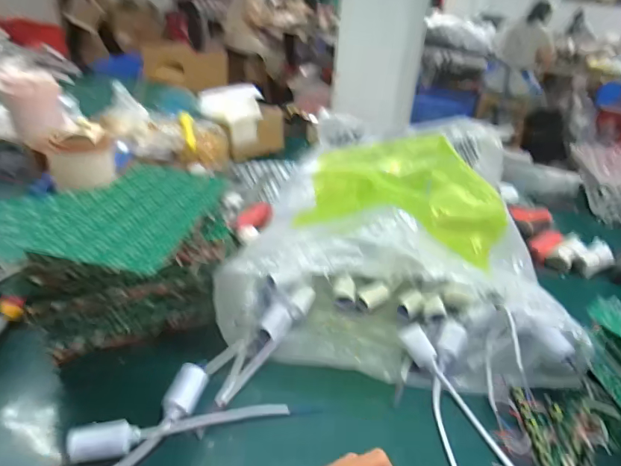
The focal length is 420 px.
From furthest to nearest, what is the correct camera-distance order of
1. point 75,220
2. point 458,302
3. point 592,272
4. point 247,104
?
1. point 247,104
2. point 592,272
3. point 458,302
4. point 75,220

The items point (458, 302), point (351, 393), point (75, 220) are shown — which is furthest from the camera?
point (458, 302)

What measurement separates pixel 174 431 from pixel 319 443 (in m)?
0.138

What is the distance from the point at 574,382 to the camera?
0.442 meters

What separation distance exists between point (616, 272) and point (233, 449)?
0.663 m

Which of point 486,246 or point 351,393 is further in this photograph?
point 486,246

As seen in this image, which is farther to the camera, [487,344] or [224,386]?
[487,344]

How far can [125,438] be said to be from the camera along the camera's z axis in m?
0.383

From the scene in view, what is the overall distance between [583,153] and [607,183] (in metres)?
0.201

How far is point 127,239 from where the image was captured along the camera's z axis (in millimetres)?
394

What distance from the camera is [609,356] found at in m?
0.436

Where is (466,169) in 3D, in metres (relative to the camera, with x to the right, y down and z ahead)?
(0.239, -0.098, 0.629)

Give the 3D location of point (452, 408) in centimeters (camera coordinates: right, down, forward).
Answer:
(15.2, 18.7, 43.9)

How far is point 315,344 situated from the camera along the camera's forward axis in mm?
515

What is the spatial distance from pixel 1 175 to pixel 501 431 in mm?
947

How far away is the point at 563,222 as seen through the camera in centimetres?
93.3

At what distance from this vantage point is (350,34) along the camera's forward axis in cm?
223.9

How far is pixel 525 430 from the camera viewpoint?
0.410m

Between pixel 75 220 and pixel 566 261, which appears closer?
pixel 75 220

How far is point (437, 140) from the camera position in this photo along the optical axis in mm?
670

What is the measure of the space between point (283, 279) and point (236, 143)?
487mm

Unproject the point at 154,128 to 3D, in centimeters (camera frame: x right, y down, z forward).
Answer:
(-28.8, -19.3, 81.1)

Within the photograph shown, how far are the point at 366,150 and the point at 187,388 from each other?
46.0cm
